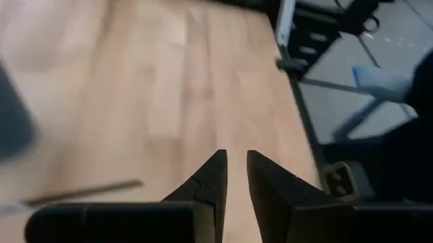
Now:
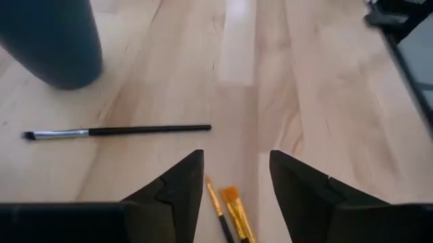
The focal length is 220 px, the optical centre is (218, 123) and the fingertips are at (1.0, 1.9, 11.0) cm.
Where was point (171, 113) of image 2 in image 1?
[105, 173]
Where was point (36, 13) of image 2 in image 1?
out of view
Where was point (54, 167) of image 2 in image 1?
out of view
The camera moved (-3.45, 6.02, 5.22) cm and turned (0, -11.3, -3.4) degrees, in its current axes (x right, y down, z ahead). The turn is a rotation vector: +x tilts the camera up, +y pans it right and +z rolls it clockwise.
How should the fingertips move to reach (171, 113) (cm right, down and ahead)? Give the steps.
In image 1: (105, 173)
Lens distortion: small
With the camera's turn undone = (105, 173) rotated by (0, 11.3, 3.4) degrees = (153, 164)
Shift in y = 164 − 113 = 51 px
Pixels from centre = 164 − 123 = 41 px
Depth = (focal length × move down − pixels from centre × move ahead) / shift = (220 × 6.02 − 41 × 5.22) / 51 = (1324.4 − 214.02) / 51 = 1110.38 / 51 = 21.8 cm
Right of the camera = (x − centre x) × depth / focal length = (171 − 218) × 21.8 / 220 = -4.7 cm
Down from the camera = (y − centre y) × depth / focal length = (113 − 123) × 21.8 / 220 = -1.0 cm
Offset = (right, down, depth) − fingertips = (-4.7, -1.0, 21.8) − (1.0, 1.9, 11.0) = (-5.7, -2.9, 10.8) cm
Between the fingers? no
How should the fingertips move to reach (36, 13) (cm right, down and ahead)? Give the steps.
In image 1: out of view, so can't triangulate
Depth by eye ≈ 14.1 cm
Right of the camera = (x − centre x) × depth / focal length = (36 − 218) × 14.1 / 220 = -11.7 cm
Down from the camera = (y − centre y) × depth / focal length = (13 − 123) × 14.1 / 220 = -7.0 cm
Offset = (right, down, depth) − fingertips = (-11.7, -7.0, 14.1) − (1.0, 1.9, 11.0) = (-12.7, -8.9, 3.1) cm
Between the fingers? no
